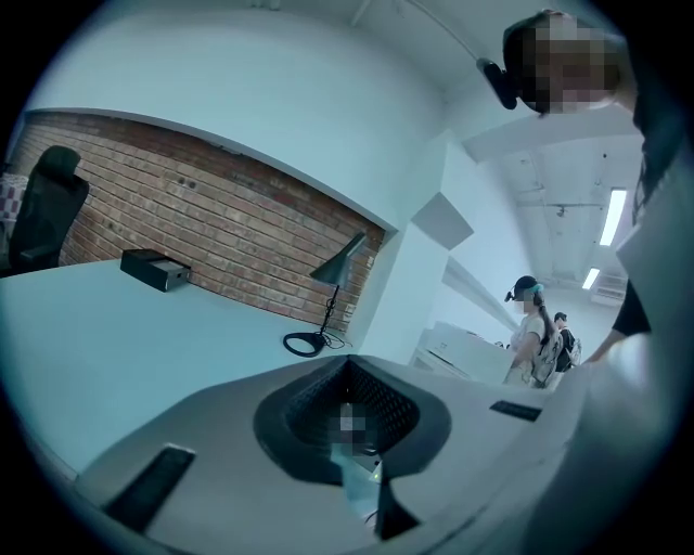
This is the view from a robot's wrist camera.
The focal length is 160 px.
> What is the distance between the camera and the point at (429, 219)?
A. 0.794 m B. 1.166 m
A.
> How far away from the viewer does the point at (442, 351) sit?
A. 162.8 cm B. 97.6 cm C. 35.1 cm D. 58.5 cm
B.
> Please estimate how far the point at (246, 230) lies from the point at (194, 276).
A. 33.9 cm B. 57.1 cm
A.
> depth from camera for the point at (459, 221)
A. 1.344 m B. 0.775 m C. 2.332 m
B.
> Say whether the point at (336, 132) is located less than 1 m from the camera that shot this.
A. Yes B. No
A.
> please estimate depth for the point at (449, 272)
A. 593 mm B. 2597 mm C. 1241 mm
C.
